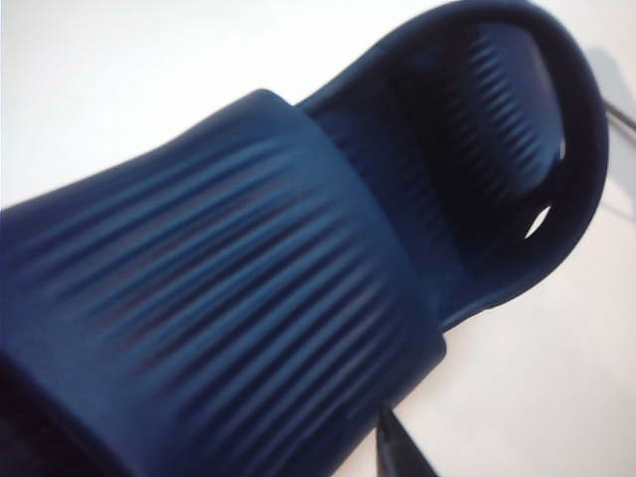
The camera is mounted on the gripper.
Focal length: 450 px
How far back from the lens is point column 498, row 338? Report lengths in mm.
280 millimeters.

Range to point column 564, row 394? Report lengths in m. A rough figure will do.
0.29 meters.

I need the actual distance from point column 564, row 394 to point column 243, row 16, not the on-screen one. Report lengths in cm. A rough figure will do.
31 centimeters.

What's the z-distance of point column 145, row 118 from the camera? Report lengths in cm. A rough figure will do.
23 centimeters.

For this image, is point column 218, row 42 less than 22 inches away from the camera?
Yes.

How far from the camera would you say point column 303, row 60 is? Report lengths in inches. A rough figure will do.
11 inches.

